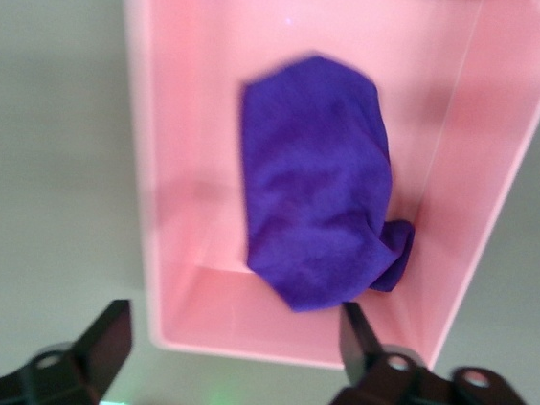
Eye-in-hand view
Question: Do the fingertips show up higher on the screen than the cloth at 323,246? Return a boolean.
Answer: False.

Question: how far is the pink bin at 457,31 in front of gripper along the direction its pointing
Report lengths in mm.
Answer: 140mm.

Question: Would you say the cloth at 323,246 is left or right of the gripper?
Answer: Right.

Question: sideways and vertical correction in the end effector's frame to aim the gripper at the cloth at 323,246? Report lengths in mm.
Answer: 68mm right / 28mm down.

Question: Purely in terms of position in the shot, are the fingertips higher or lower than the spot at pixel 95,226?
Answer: Lower.

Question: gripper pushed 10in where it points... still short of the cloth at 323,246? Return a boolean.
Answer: False

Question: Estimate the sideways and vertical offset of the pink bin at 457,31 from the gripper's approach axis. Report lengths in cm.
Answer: 16.2cm right / 15.8cm up.

